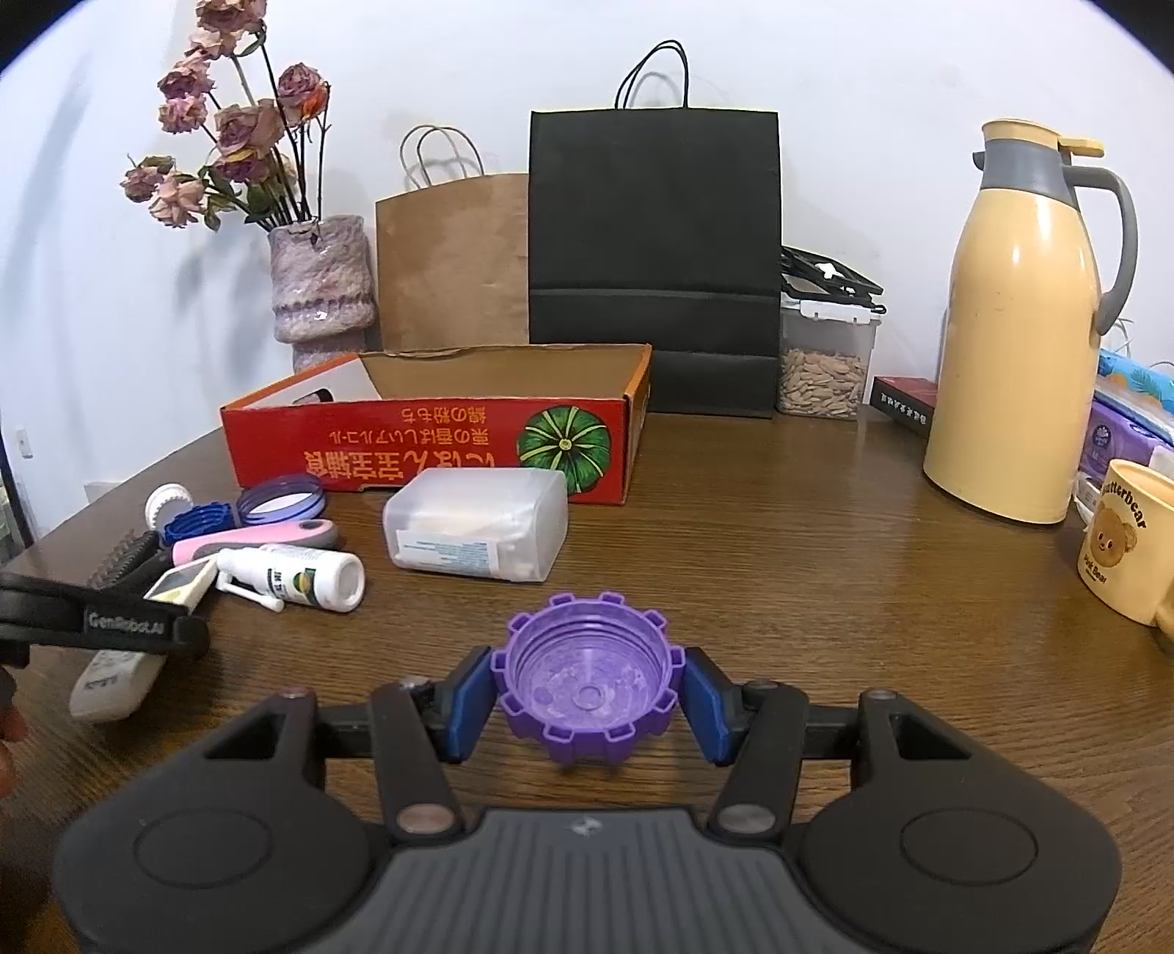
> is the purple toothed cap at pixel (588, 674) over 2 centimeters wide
Yep
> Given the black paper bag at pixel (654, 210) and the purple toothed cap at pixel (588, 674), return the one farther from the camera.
black paper bag
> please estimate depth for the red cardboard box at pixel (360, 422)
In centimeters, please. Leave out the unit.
35.0
